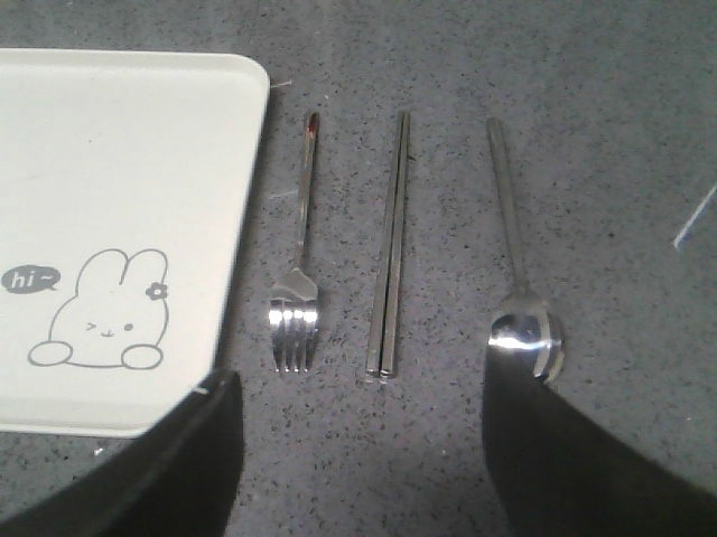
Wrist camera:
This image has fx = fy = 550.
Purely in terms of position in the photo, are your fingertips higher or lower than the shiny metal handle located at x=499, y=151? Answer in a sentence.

The fingertips are lower in the photo.

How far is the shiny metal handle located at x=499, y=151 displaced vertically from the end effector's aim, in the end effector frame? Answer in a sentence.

The tool-frame vertical offset from the gripper line to the shiny metal handle located at x=499, y=151 comes out to 0.4 inches up.

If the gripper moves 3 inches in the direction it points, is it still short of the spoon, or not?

Yes.

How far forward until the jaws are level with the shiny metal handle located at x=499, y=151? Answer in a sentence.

Along the tool axis, the shiny metal handle located at x=499, y=151 sits beyond the tool tip by 10.0 inches.

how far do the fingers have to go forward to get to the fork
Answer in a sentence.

Moving straight along its axis, the tool tip reaches the level of the fork after 6.8 inches.

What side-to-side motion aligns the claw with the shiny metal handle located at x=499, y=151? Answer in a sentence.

The off-center distance of the shiny metal handle located at x=499, y=151 from the gripper centerline is 3.4 inches to the right.

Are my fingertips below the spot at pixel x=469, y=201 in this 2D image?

Yes.

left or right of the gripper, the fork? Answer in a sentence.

Relative to the end effector, the fork falls on the left.

